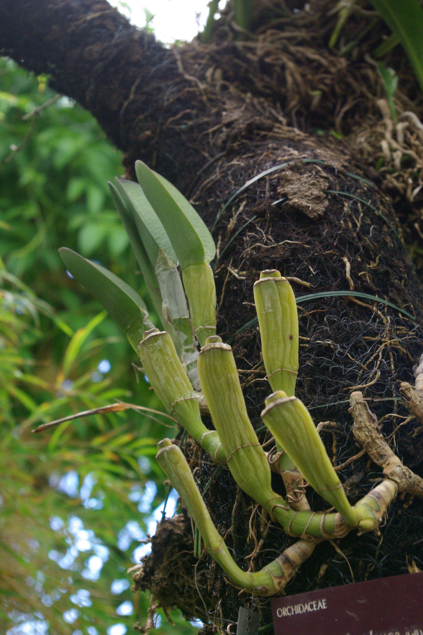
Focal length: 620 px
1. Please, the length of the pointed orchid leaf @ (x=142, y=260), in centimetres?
15.6 cm.
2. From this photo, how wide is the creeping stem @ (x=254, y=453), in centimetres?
2.3 cm.
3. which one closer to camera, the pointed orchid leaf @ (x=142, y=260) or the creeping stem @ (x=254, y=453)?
The creeping stem.
